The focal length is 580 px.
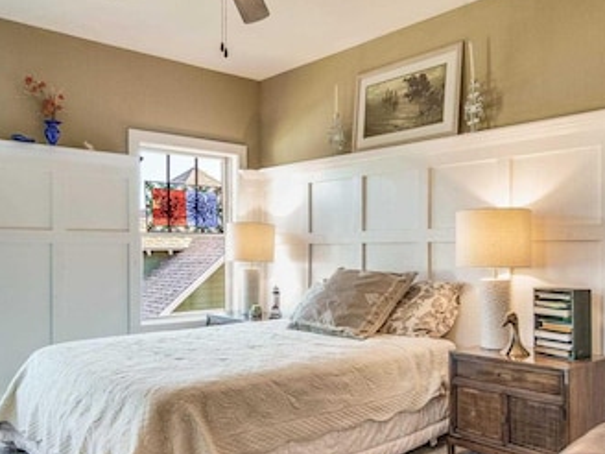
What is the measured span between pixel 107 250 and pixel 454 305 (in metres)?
2.72

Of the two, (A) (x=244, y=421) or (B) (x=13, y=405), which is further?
(B) (x=13, y=405)

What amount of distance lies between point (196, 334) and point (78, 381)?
1.06 meters

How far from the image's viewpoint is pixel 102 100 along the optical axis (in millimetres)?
4728

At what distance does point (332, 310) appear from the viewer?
3.76m

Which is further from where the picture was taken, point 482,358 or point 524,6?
point 524,6

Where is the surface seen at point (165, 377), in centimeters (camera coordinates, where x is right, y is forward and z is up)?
(-60, 248, -66)

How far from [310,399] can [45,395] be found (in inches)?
53.0

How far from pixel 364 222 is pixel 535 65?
159 centimetres

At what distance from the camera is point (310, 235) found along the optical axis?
16.1ft

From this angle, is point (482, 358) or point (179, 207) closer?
point (482, 358)

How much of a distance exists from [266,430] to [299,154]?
3.15 m

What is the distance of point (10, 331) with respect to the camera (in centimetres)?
415

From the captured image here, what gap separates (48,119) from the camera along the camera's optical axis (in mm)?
4387

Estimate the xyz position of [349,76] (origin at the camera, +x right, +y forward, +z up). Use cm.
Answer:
(39, 481, 120)

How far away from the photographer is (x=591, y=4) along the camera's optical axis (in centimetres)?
331

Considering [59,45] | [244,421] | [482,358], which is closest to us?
[244,421]

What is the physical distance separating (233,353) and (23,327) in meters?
2.02

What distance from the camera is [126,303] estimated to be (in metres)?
4.70

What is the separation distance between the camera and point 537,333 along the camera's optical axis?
3109mm

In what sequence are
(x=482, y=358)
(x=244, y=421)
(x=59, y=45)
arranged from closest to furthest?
(x=244, y=421) → (x=482, y=358) → (x=59, y=45)

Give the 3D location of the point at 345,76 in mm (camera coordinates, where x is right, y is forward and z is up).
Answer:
(362, 4846, 1212)

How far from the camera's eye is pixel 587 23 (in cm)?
332
